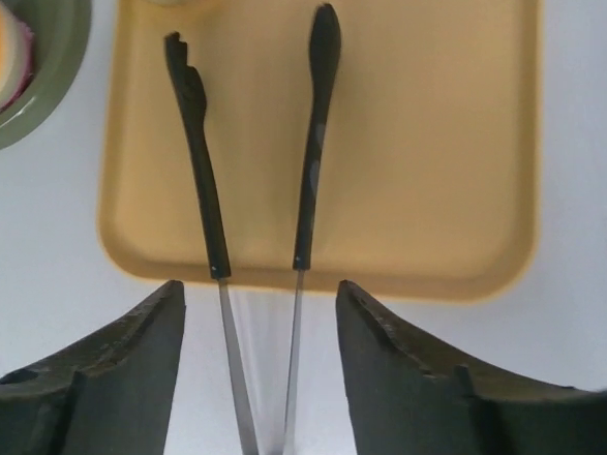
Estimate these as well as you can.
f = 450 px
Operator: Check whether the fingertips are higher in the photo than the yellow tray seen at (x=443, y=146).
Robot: No.
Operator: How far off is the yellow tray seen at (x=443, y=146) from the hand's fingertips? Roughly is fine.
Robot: 13 centimetres.
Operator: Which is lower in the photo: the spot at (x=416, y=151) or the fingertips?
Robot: The fingertips.
